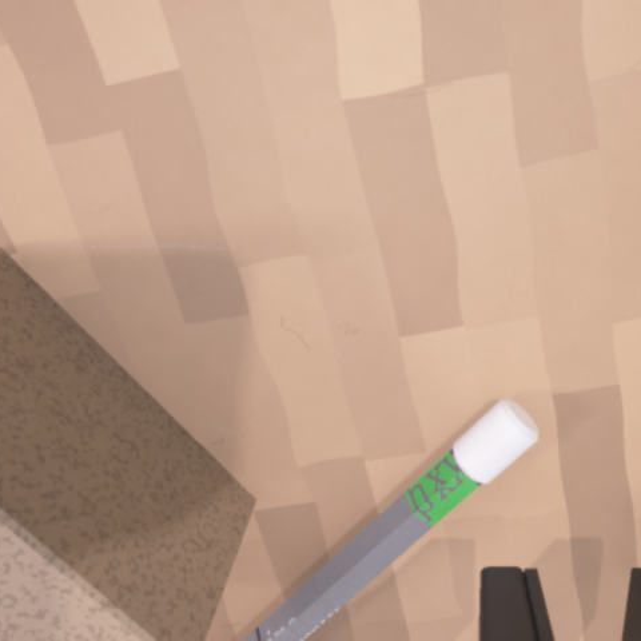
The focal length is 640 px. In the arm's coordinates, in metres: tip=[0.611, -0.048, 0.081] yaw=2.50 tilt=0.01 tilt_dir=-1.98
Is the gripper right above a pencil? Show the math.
Pencil: at (405, 521)
Where the gripper would land: (554, 534)
Error right in the image ≈ -0.031 m
Error up in the image ≈ 0.011 m
Image right, in the arm's axes = (cos(yaw), sin(yaw)) = (cos(2.50), sin(2.50)) = (-0.801, 0.598)
Image up, in the arm's axes = (-sin(yaw), cos(yaw)) = (-0.598, -0.801)
Move = error right × image right + error up × image up = -0.031 × (-0.801, 0.598) + 0.011 × (-0.598, -0.801) = (0.018, -0.027) m
New position = tip + move = (0.611, -0.048) + (0.018, -0.027) = (0.629, -0.075) m
Length of the move = √(0.018² + (-0.027)²) = 0.032 m
Lined up (within 0.02 m)? 0.032 ≥ 0.02, so no
